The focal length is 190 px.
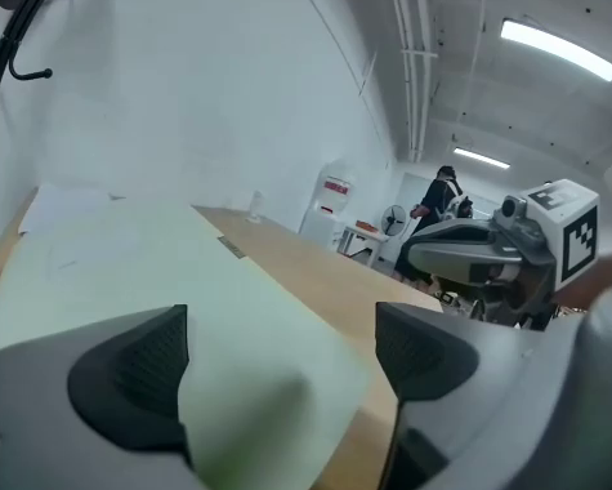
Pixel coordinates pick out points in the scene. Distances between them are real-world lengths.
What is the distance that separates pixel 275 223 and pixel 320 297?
0.632 m

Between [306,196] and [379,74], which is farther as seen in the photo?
[379,74]

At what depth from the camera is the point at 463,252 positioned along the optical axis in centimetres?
14.4

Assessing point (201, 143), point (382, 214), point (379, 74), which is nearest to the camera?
point (201, 143)

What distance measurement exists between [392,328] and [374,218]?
4.602m

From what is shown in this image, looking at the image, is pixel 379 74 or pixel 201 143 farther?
pixel 379 74

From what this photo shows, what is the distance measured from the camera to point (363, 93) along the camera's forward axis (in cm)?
162.9

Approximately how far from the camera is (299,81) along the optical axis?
0.895 meters

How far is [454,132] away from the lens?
3502mm

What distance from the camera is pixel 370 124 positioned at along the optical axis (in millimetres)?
2084

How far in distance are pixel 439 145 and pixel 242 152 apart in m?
5.141

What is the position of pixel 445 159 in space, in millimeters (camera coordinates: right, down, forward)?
(3485, -1969, 4023)

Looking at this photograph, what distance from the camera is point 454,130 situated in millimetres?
3475

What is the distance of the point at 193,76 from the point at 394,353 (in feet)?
2.850

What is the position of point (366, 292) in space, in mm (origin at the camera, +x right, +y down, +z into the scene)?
(175, 138, 561)

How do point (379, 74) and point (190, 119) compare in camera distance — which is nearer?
point (190, 119)

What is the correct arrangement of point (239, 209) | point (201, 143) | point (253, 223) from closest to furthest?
point (201, 143), point (253, 223), point (239, 209)

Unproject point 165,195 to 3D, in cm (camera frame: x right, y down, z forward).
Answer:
(-53.7, -17.8, 61.5)

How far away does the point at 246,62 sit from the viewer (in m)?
0.596

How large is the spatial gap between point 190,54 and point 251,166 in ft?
1.912

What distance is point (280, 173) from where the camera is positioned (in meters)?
1.129

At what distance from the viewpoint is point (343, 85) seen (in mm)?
1270

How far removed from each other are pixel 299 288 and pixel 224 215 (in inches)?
20.25
